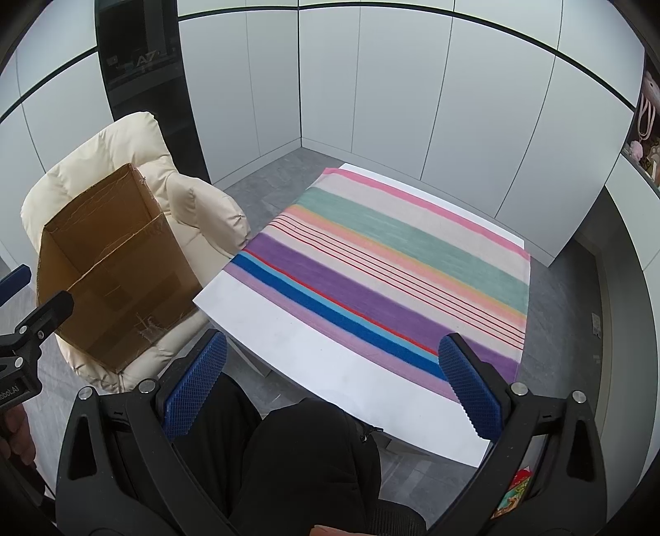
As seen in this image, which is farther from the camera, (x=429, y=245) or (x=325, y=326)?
(x=429, y=245)

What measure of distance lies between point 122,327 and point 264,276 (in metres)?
0.278

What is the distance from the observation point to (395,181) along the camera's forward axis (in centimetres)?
63.9

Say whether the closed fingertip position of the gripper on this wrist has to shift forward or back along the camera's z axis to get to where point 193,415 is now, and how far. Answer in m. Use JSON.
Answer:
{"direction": "back", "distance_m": 0.059}

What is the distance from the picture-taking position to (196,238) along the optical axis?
22.12 inches

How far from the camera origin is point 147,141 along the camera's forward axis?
0.510 m

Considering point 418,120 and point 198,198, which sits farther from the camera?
point 418,120

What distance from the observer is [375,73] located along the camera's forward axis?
3.381 feet

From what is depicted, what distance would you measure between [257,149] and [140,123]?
980 millimetres

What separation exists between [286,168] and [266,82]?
1.870ft

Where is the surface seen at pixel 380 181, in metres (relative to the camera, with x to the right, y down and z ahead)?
(0.131, -0.207, 0.638)

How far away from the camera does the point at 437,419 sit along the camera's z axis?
0.287 meters

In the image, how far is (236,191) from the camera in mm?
1369

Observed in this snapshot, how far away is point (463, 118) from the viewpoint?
92.8cm

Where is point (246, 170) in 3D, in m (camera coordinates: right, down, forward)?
(-0.519, -0.552, 1.435)

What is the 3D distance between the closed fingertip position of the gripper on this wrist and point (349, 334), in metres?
0.259

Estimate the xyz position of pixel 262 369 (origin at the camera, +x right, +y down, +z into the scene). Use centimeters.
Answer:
(-20.3, 32.6, 68.9)

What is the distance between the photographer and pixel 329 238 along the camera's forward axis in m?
0.502

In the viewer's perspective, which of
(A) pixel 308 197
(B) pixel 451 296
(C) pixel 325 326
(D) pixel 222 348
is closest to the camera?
(D) pixel 222 348

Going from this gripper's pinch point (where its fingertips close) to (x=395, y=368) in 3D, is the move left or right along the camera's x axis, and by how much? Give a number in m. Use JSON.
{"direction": "right", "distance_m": 0.094}

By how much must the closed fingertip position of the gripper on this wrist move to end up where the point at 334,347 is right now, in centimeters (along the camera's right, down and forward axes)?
(0.4, 9.3, 23.3)

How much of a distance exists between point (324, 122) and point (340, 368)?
4.992 feet

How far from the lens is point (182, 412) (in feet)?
0.207

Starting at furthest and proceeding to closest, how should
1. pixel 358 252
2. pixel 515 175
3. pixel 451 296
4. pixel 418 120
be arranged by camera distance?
pixel 418 120 → pixel 515 175 → pixel 358 252 → pixel 451 296

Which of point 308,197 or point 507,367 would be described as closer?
point 507,367

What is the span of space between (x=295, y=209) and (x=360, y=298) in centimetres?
25.5

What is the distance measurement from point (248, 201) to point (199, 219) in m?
0.821
